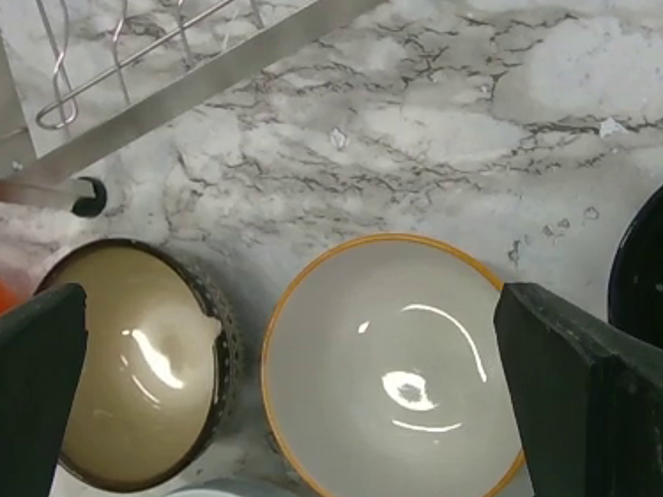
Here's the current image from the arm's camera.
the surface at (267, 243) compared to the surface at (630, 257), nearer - The surface at (630, 257).
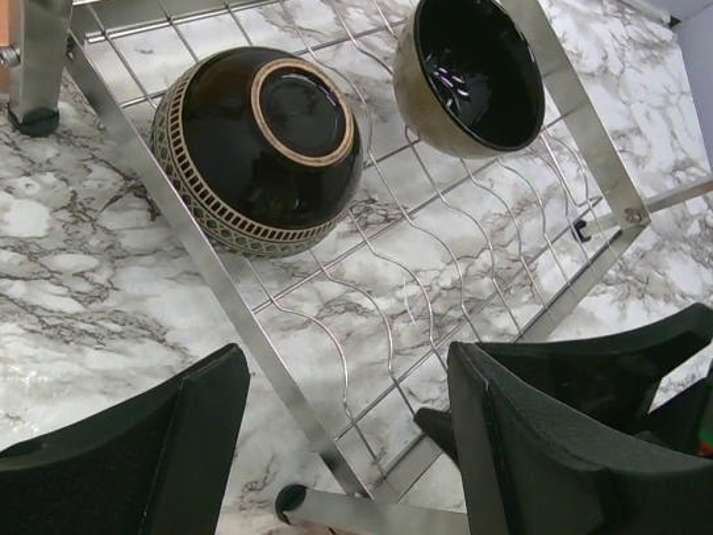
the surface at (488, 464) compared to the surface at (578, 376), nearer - The surface at (488, 464).
